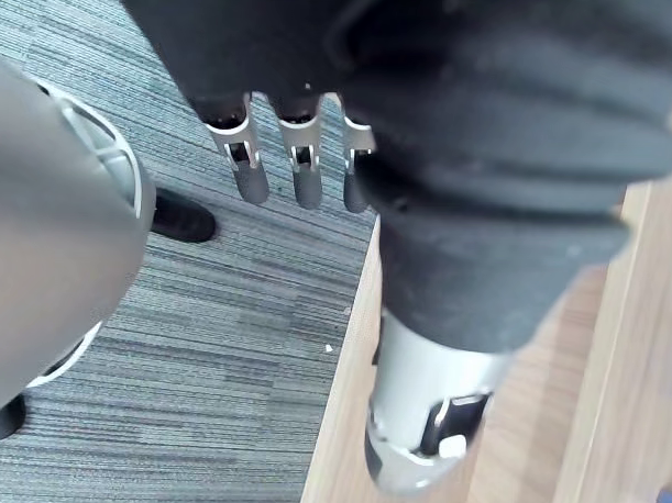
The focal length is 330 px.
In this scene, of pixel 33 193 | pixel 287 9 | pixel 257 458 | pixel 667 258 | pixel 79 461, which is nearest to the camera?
pixel 287 9

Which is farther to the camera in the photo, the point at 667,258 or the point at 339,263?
the point at 339,263

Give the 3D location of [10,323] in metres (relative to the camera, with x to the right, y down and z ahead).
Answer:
(-0.128, 0.028, 0.133)

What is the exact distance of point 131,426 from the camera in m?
0.529

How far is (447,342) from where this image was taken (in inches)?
2.44

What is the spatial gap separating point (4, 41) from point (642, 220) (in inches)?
30.65

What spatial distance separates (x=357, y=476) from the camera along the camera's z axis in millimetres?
599

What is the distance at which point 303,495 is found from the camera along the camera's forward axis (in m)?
0.626

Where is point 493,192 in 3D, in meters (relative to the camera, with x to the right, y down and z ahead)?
(0.021, -0.008, 0.045)

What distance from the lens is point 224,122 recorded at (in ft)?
0.382

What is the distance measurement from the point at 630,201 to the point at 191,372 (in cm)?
61.5

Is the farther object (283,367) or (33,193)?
(283,367)

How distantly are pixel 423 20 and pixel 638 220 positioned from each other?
12.69 inches

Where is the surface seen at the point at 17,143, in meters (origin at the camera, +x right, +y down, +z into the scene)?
(-0.129, -0.044, 0.140)

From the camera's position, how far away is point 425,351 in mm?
65

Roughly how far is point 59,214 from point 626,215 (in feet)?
1.255

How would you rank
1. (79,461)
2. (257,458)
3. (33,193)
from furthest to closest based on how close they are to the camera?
(257,458)
(79,461)
(33,193)

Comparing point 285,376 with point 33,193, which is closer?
point 33,193

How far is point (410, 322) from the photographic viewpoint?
0.064m

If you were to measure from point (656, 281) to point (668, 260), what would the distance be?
22 mm

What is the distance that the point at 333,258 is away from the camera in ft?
2.121

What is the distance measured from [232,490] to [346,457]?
8.26 inches

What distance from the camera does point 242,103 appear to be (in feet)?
0.347
